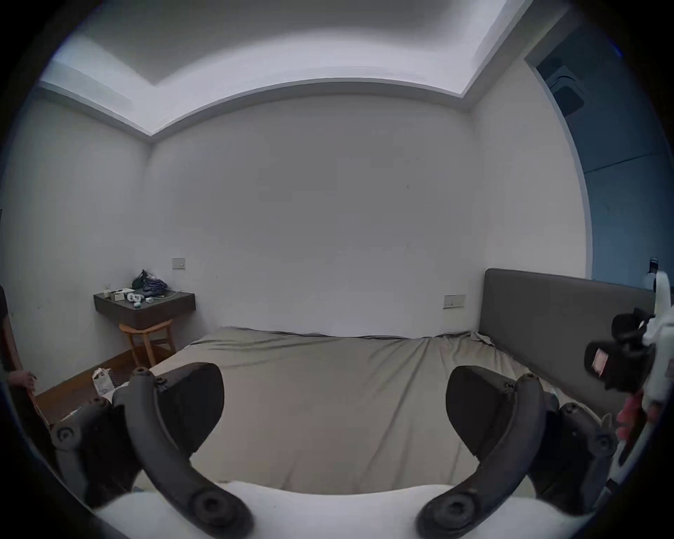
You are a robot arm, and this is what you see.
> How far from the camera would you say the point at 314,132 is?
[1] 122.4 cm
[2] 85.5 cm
1
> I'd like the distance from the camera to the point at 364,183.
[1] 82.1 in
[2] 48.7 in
2
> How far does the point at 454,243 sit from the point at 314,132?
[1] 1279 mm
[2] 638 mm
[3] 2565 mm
1
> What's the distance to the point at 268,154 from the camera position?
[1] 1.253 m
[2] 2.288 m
1
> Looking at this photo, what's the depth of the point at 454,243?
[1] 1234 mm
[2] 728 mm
1
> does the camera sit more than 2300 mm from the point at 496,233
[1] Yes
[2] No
2
